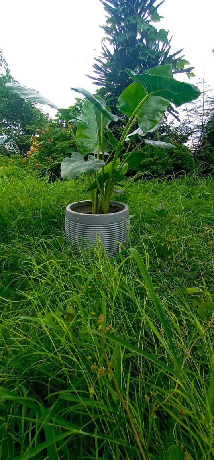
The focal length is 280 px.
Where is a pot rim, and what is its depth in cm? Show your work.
Location: (89, 202)
Opposite edges: (66, 208), (128, 209)
Size in the image = √((128 − 66)² + (209 − 208)²) = 62 px
Real size ≈ 39.0 cm
Distance = focal length × real size / size in the image = 280 × 39.0 / 62 = 176.1 cm
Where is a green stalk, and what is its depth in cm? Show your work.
Location: (118, 148)
Opposite edges: (106, 207), (146, 94)
Size in the image = √((146 − 106)² + (207 − 94)²) = 120 px
Real size ≈ 66.5 cm
Distance = focal length × real size / size in the image = 280 × 66.5 / 120 = 155.2 cm
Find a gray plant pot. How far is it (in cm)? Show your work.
Location: (97, 225)
Opposite edges: (65, 222), (128, 229)
Size in the image = √((128 − 65)² + (229 − 222)²) = 63 px
Real size ≈ 34.3 cm
Distance = focal length × real size / size in the image = 280 × 34.3 / 63 = 152.4 cm
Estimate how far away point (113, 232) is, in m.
1.47
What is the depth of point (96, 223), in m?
1.45
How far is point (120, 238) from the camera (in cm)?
151.4
